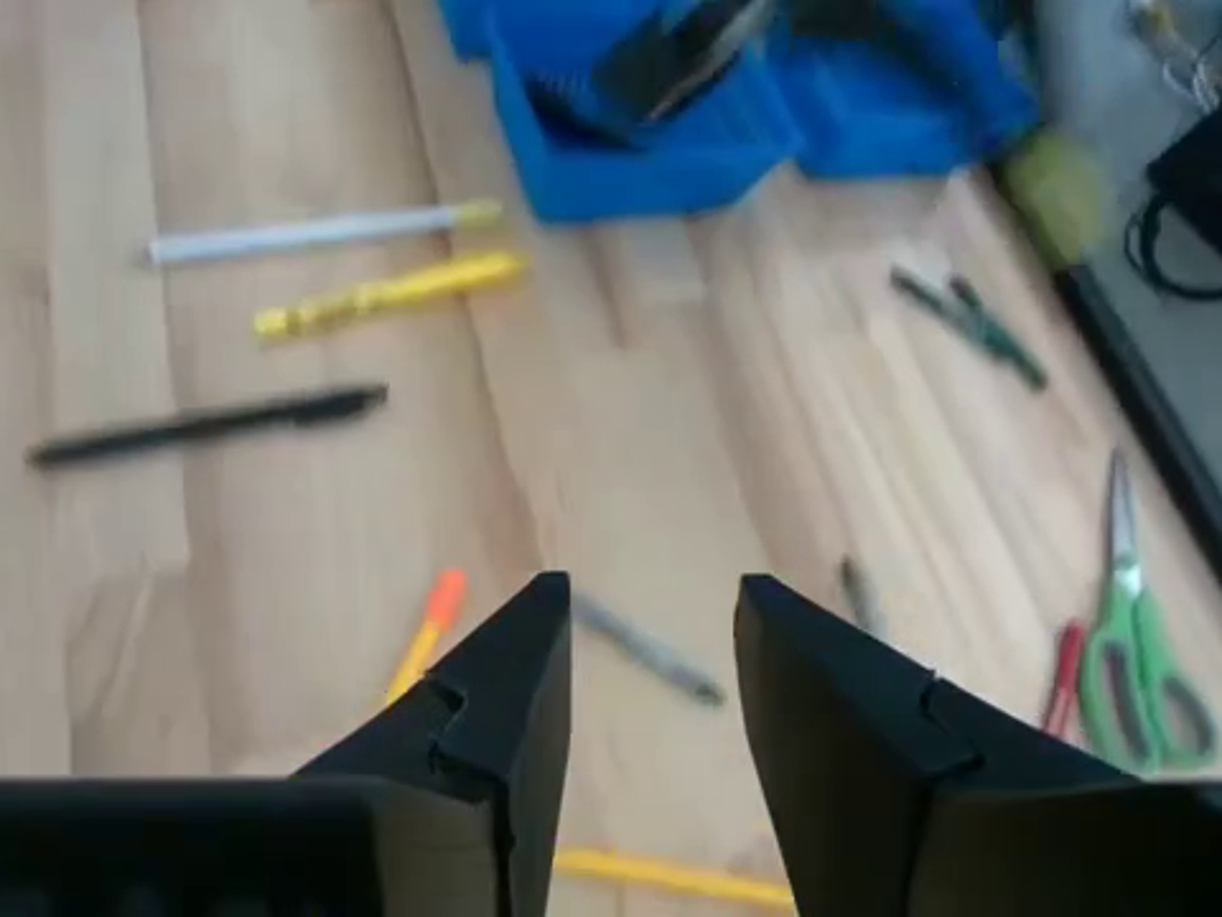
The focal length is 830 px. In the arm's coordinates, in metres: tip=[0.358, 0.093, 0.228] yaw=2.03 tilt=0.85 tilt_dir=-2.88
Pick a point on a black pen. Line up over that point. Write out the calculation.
Black pen: pixel (212, 426)
Going straight down, the gripper lands at: (473, 787)
Error right in the image ≈ -0.122 m
Error up in the image ≈ 0.139 m
Image right, in the arm's axes = (cos(yaw), sin(yaw)) = (cos(2.03), sin(2.03)) = (-0.443, 0.896)
Image up, in the arm's axes = (-sin(yaw), cos(yaw)) = (-0.896, -0.443)
Move = error right × image right + error up × image up = -0.122 × (-0.443, 0.896) + 0.139 × (-0.896, -0.443) = (-0.070, -0.171) m
New position = tip + move = (0.358, 0.093) + (-0.070, -0.171) = (0.288, -0.078) m
Distance to move = √((-0.070)² + (-0.171)²) = 0.185 m
Lined up to begin with (within 0.02 m)? 0.185 ≥ 0.02, so no
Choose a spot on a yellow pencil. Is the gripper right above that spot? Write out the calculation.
Yellow pencil: pixel (388, 291)
Going straight down, the gripper lands at: (473, 787)
Error right in the image ≈ -0.058 m
Error up in the image ≈ 0.222 m
Image right, in the arm's axes = (cos(yaw), sin(yaw)) = (cos(2.03), sin(2.03)) = (-0.443, 0.896)
Image up, in the arm's axes = (-sin(yaw), cos(yaw)) = (-0.896, -0.443)
Move = error right × image right + error up × image up = -0.058 × (-0.443, 0.896) + 0.222 × (-0.896, -0.443) = (-0.173, -0.150) m
New position = tip + move = (0.358, 0.093) + (-0.173, -0.150) = (0.185, -0.057) m
Distance to move = √((-0.173)² + (-0.150)²) = 0.229 m
Lined up (within 0.02 m)? 0.229 ≥ 0.02, so no
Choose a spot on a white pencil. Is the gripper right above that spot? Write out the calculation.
White pencil: pixel (327, 235)
Going straight down, the gripper lands at: (473, 787)
Error right in the image ≈ -0.091 m
Error up in the image ≈ 0.253 m
Image right, in the arm's axes = (cos(yaw), sin(yaw)) = (cos(2.03), sin(2.03)) = (-0.443, 0.896)
Image up, in the arm's axes = (-sin(yaw), cos(yaw)) = (-0.896, -0.443)
Move = error right × image right + error up × image up = -0.091 × (-0.443, 0.896) + 0.253 × (-0.896, -0.443) = (-0.186, -0.194) m
New position = tip + move = (0.358, 0.093) + (-0.186, -0.194) = (0.172, -0.101) m
Distance to move = √((-0.186)² + (-0.194)²) = 0.269 m
Lined up (within 0.02 m)? 0.269 ≥ 0.02, so no
